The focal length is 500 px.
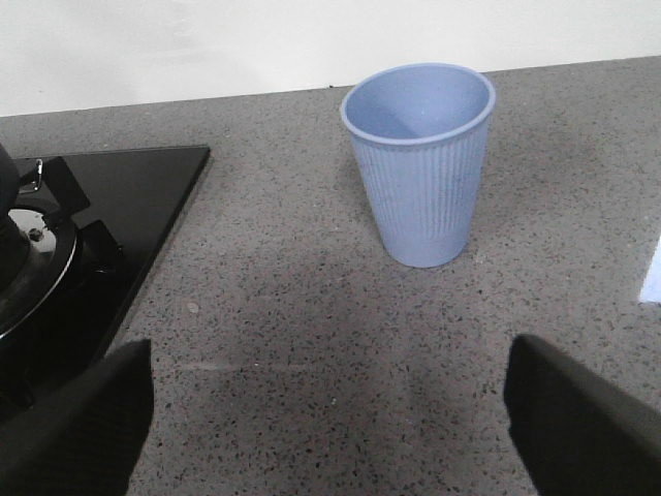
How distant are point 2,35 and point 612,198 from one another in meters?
0.598

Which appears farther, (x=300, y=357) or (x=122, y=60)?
(x=122, y=60)

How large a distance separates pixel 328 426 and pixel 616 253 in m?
0.201

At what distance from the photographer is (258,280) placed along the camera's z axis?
0.345 metres

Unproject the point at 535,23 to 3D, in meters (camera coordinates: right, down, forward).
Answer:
(0.178, -0.190, 0.453)

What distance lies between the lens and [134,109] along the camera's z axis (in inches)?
22.29

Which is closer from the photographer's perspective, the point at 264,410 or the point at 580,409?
the point at 580,409

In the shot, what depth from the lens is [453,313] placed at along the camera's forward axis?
298mm

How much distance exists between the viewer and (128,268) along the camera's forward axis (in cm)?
36.7

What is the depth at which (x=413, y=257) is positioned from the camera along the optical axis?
31.8 cm

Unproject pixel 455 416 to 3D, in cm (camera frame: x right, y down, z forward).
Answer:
(6.1, 9.0, 25.4)

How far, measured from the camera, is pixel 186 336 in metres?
0.322

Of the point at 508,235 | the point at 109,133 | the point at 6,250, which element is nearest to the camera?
the point at 508,235

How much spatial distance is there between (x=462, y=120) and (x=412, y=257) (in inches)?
3.45

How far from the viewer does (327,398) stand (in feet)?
0.897

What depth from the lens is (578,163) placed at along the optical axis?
0.375 meters

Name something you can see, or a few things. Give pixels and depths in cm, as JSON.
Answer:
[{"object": "ribbed cup", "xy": [418, 166], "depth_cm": 25.3}, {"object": "grey worktop", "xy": [310, 342], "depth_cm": 30.1}]

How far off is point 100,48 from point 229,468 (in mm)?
460
